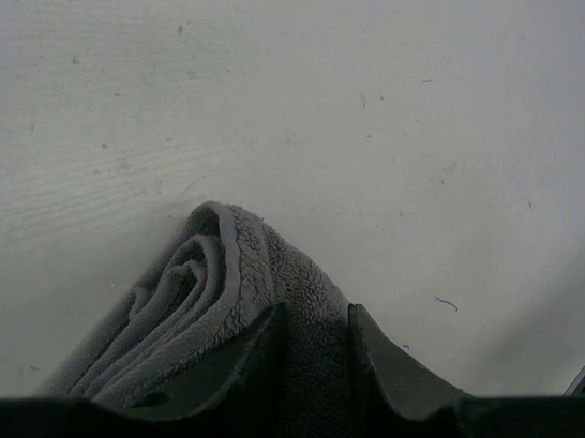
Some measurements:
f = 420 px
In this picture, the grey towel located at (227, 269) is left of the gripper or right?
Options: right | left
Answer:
left
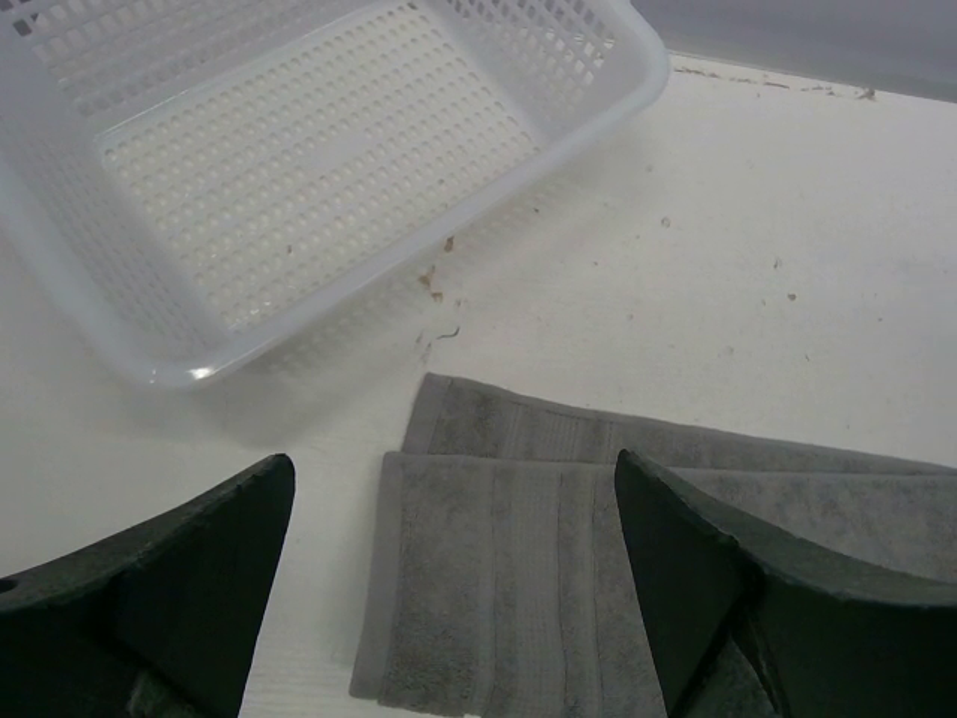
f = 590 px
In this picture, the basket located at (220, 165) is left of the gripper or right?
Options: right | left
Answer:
left
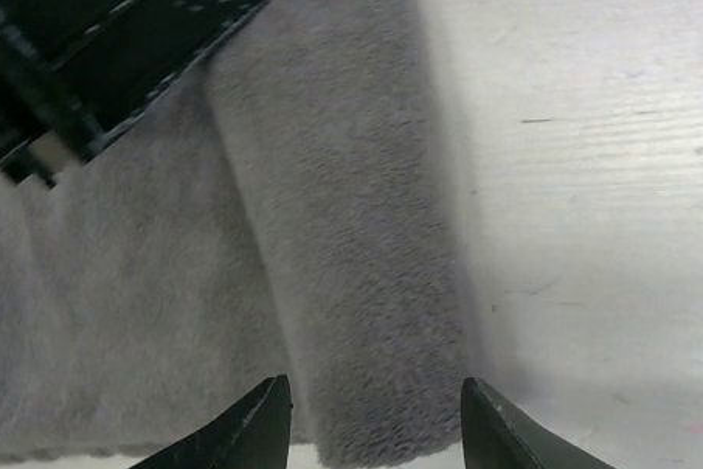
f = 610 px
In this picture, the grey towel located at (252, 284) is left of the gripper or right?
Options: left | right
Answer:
left
